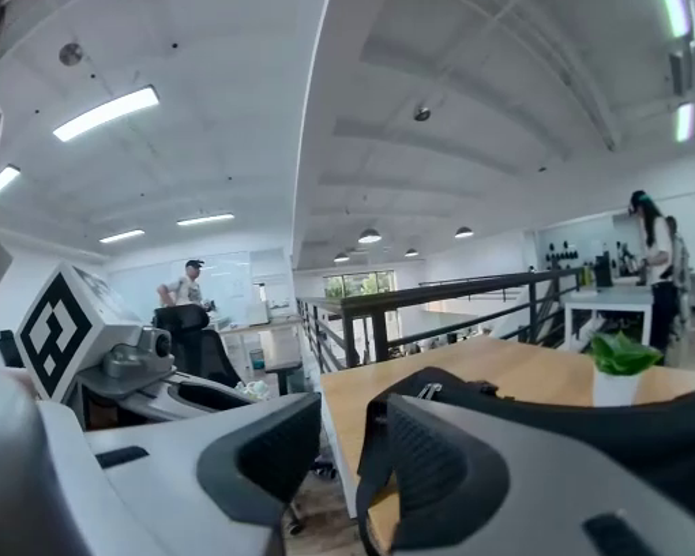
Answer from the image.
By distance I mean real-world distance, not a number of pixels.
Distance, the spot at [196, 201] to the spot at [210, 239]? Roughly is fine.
approximately 98 cm

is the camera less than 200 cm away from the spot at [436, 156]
no

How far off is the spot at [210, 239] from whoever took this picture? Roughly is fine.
approximately 461 cm

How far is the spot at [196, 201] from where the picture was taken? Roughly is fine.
approximately 413 cm

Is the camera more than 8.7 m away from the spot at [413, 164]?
no

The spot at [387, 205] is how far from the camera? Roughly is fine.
approximately 590 cm

